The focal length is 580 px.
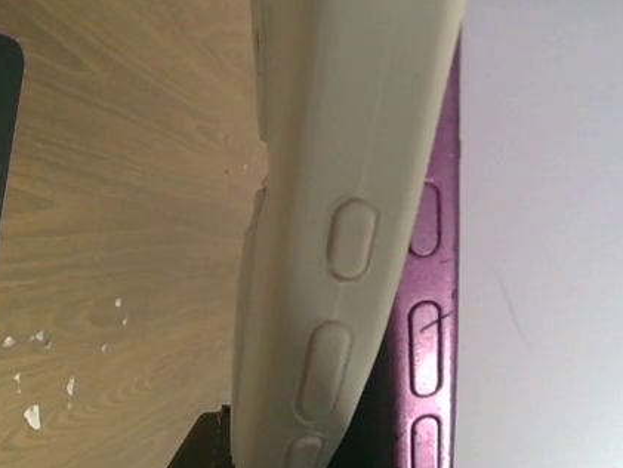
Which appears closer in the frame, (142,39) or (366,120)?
(366,120)

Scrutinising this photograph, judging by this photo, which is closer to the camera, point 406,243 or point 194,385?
point 406,243

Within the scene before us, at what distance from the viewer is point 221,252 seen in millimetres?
561

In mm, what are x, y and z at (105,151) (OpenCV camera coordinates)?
(-116, -46, 321)

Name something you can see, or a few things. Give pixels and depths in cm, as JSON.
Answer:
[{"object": "cream phone case", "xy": [357, 163], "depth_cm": 4.8}]

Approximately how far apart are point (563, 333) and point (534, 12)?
0.389 metres

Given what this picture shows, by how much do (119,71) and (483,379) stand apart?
59.1 cm

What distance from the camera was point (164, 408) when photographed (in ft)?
1.707

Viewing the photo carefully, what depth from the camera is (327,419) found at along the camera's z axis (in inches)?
2.29

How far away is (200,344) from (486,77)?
471mm

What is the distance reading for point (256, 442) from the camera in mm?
61

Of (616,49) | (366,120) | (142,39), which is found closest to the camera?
(366,120)

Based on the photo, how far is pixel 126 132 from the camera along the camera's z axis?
338 millimetres

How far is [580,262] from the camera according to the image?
2.339 feet

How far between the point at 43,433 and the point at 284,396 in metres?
0.334

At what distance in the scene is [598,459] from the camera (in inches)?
27.91

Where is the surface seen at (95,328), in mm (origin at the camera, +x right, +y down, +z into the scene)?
(-138, 60, 360)

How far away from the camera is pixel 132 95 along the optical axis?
1.094ft
